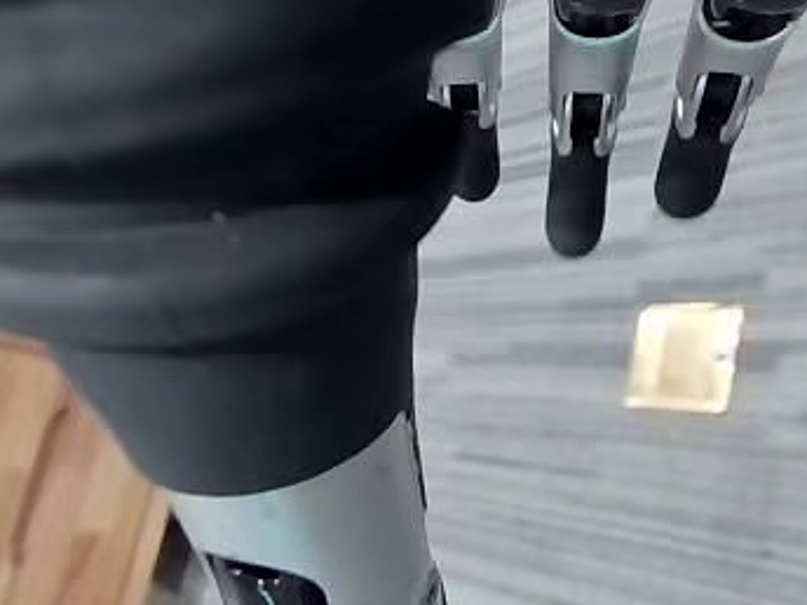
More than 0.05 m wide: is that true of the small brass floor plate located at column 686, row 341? yes
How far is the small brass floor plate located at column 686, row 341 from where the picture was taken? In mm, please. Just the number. 710
